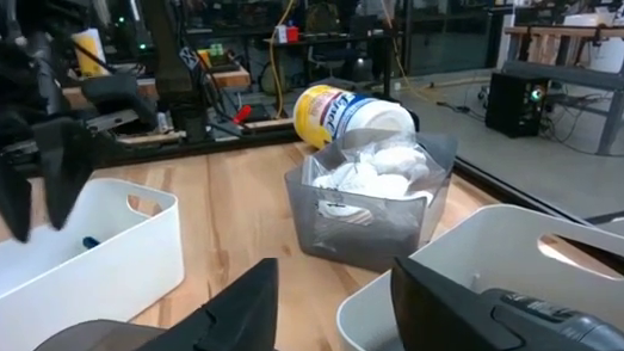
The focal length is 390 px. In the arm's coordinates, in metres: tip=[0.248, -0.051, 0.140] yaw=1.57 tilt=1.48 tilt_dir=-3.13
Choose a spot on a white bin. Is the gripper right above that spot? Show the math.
White bin: at (23, 290)
Going straight down, the gripper lands: below the image
Error right in the image ≈ -0.201 m
Error up in the image ≈ 0.110 m
Image right, in the arm's axes = (cos(yaw), sin(yaw)) = (cos(1.57), sin(1.57)) = (0.001, 1.000)
Image up, in the arm's axes = (-sin(yaw), cos(yaw)) = (-1.000, 0.001)
Move = error right × image right + error up × image up = -0.201 × (0.001, 1.000) + 0.110 × (-1.000, 0.001) = (-0.110, -0.201) m
Target = tip + move = (0.248, -0.051) + (-0.110, -0.201) = (0.138, -0.252) m
Distance to move = √((-0.110)² + (-0.201)²) = 0.229 m
Lined up (within 0.02 m)? 0.229 ≥ 0.02, so no
